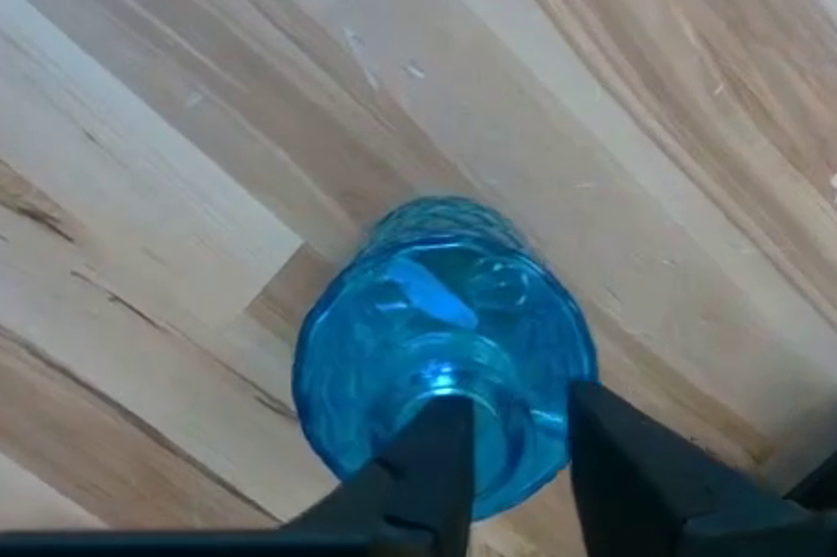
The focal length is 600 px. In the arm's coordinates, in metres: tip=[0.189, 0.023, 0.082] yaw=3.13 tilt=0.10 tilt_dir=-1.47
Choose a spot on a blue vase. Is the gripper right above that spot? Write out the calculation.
Blue vase: at (417, 317)
Spot straight below the gripper: (522, 399)
Error right in the image ≈ -0.020 m
Error up in the image ≈ 0.013 m
Image right, in the arm's axes = (cos(yaw), sin(yaw)) = (cos(3.13), sin(3.13)) = (-1.000, 0.012)
Image up, in the arm's axes = (-sin(yaw), cos(yaw)) = (-0.012, -1.000)
Move = error right × image right + error up × image up = -0.020 × (-1.000, 0.012) + 0.013 × (-0.012, -1.000) = (0.020, -0.013) m
Target = tip + move = (0.189, 0.023) + (0.020, -0.013) = (0.209, 0.010) m
Length of the move = √(0.020² + (-0.013)²) = 0.024 m
Lined up (within 0.02 m)? 0.024 ≥ 0.02, so no
